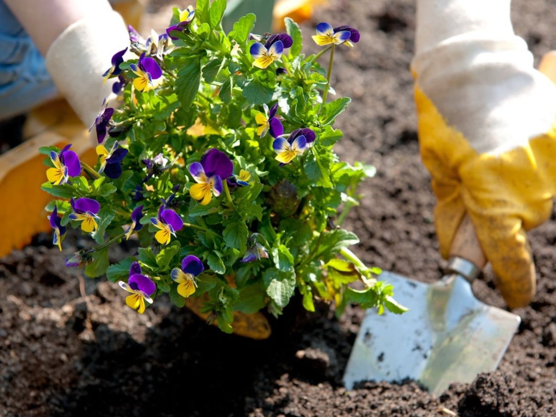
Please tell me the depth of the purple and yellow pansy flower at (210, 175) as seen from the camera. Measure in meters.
about 0.49 meters
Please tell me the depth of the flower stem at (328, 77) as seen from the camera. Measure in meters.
about 0.54 meters
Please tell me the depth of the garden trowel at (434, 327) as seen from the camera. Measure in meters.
about 0.68 meters
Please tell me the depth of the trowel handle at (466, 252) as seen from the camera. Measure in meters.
about 0.68 meters
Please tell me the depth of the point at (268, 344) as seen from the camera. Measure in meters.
about 0.66 meters
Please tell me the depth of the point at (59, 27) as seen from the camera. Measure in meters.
about 0.64 meters
